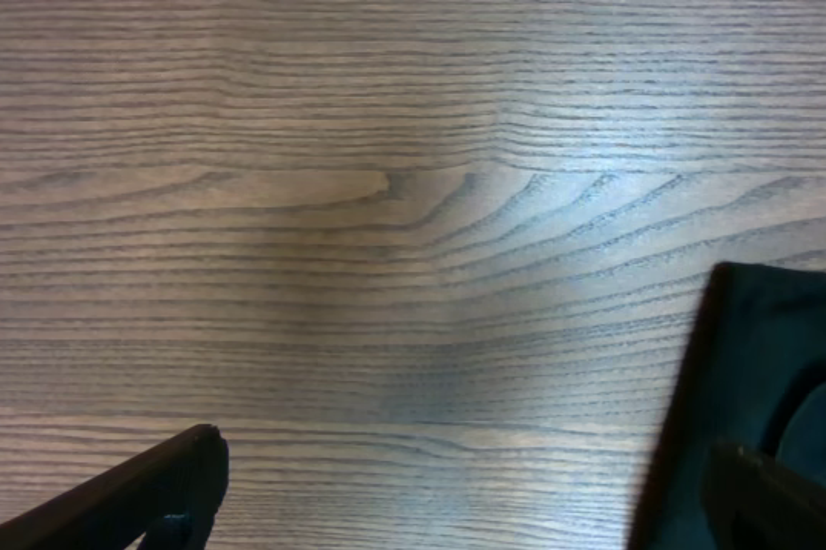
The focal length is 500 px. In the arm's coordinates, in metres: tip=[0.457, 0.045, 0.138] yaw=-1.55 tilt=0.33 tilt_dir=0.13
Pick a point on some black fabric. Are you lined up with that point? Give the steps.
Black fabric: at (811, 344)
Going straight down, the gripper lands at: (475, 310)
Gap right in the picture ≈ 0.154 m
Gap up in the picture ≈ -0.011 m
Picture right, in the arm's axes = (cos(yaw), sin(yaw)) = (cos(-1.55), sin(-1.55)) = (0.021, -1.000)
Picture up, in the arm's axes = (-sin(yaw), cos(yaw)) = (1.000, 0.021)
Move = gap right * picture right + gap up * picture up = 0.154 * (0.021, -1.000) + (-0.011) * (1.000, 0.021) = (-0.008, -0.154) m
New position = tip + move = (0.457, 0.045) + (-0.008, -0.154) = (0.449, -0.109) m
Distance to move = sqrt((-0.008)^2 + (-0.154)^2) = 0.154 m
Lined up (within 0.02 m)? 0.154 >= 0.02, so no
